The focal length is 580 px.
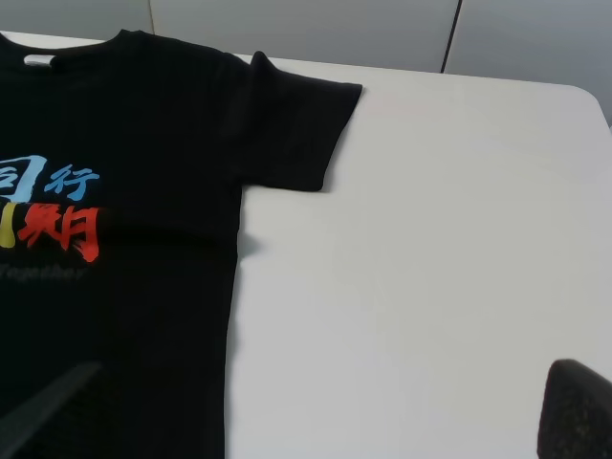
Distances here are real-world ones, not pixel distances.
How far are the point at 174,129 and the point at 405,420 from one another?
0.34m

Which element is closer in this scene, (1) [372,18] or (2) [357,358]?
(2) [357,358]

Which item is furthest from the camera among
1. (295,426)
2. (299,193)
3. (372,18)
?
(372,18)

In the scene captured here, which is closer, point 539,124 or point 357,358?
point 357,358

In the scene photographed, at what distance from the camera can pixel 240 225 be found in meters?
0.47

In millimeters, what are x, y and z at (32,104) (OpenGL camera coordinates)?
(-264, 120, -562)

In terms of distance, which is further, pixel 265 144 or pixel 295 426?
pixel 265 144

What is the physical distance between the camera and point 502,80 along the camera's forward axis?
2.225 ft

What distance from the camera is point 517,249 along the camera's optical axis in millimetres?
486

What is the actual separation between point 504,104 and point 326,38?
0.26m

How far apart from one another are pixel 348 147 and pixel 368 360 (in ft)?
0.75

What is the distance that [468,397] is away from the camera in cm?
39.2

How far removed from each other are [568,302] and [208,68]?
16.34 inches

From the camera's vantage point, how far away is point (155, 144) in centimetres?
53.5

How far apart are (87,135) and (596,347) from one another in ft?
1.50

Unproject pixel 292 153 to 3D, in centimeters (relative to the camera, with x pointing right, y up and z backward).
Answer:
(-1.5, 7.2, -54.6)

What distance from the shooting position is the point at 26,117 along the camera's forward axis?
0.55 meters

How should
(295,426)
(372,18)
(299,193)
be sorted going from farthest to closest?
(372,18) → (299,193) → (295,426)

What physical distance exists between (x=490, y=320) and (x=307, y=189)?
7.38 inches

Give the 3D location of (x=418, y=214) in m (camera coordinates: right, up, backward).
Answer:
(0.095, 0.014, -0.501)

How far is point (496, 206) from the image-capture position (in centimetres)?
51.9

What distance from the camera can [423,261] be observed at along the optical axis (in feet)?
1.53

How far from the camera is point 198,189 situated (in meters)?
0.50
